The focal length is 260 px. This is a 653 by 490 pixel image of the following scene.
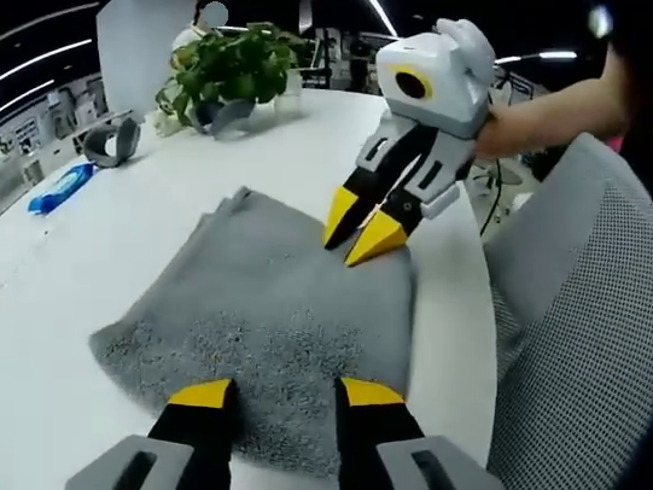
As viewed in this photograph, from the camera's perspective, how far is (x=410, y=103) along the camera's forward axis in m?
0.162

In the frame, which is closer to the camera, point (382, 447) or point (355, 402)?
point (382, 447)

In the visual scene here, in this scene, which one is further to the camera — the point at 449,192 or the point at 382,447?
the point at 449,192

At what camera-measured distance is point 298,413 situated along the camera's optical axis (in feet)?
0.333

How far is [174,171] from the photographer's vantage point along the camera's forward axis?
14.20 inches

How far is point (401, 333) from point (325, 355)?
0.049 meters

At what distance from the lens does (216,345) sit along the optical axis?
12.0 centimetres

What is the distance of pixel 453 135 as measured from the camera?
0.532 feet

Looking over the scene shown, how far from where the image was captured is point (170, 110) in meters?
0.512

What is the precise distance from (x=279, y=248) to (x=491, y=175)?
2.349 meters

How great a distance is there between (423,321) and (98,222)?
15.69 inches

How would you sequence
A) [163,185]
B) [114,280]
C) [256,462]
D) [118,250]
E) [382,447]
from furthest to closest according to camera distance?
[163,185]
[118,250]
[114,280]
[256,462]
[382,447]

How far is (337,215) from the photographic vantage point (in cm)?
19.8

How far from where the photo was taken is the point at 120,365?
0.099 m

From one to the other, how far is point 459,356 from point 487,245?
0.170 m

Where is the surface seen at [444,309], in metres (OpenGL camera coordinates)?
(0.097, -0.049, -0.186)

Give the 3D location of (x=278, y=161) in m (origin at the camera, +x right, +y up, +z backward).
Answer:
(-0.075, 0.135, -0.391)
